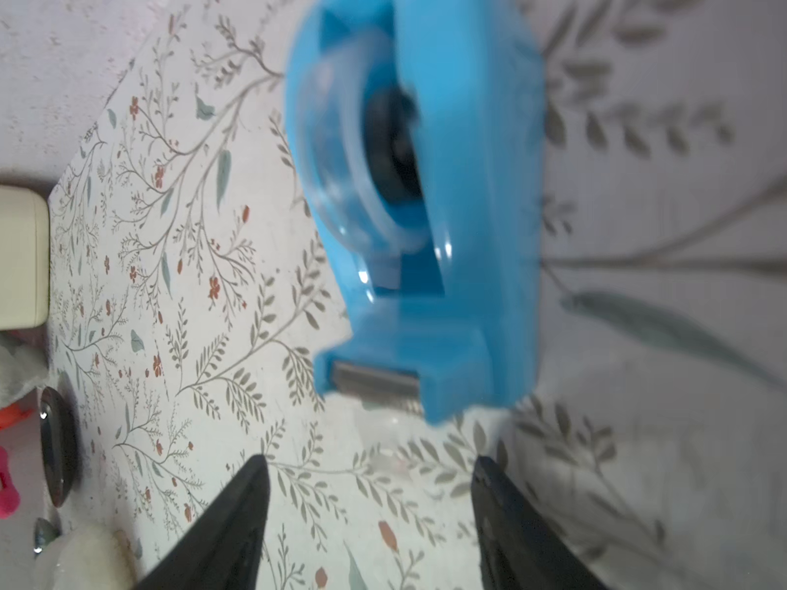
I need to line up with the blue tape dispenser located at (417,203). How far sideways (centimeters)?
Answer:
The left-right offset of the blue tape dispenser located at (417,203) with respect to the end effector is 1 centimetre right.
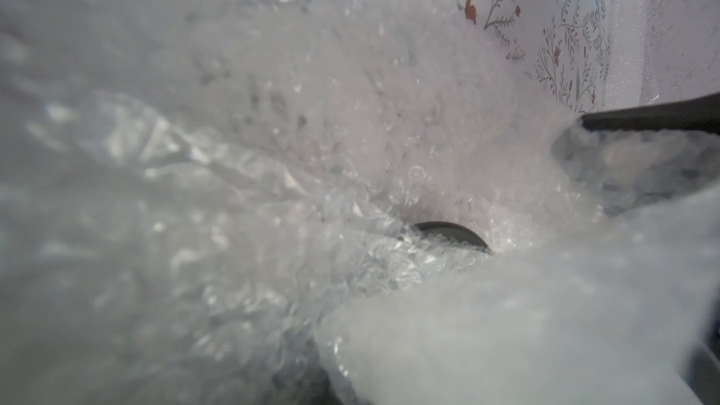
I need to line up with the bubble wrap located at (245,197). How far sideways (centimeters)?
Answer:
The left-right offset of the bubble wrap located at (245,197) with respect to the end effector is 3 centimetres left.
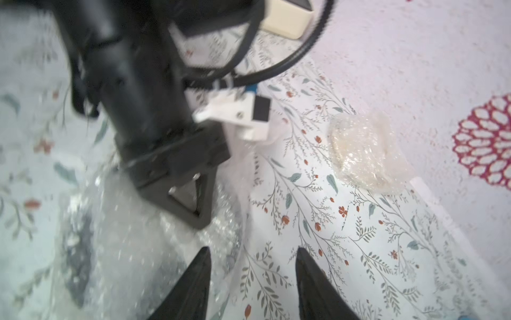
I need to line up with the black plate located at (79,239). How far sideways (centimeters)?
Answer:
The left-right offset of the black plate located at (79,239) with respect to the end effector is 16 centimetres left.
